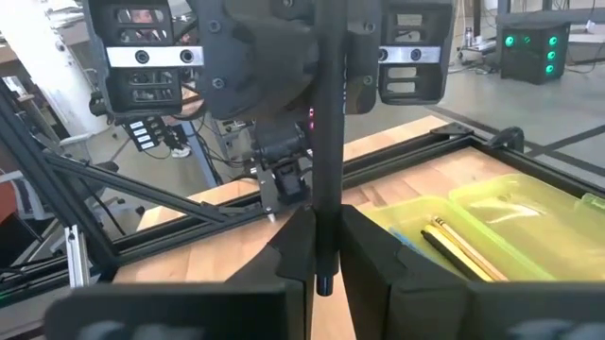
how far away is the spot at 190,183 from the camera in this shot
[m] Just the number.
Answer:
2.22
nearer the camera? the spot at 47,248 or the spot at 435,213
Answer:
spot at 435,213
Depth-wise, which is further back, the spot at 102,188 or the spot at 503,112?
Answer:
spot at 503,112
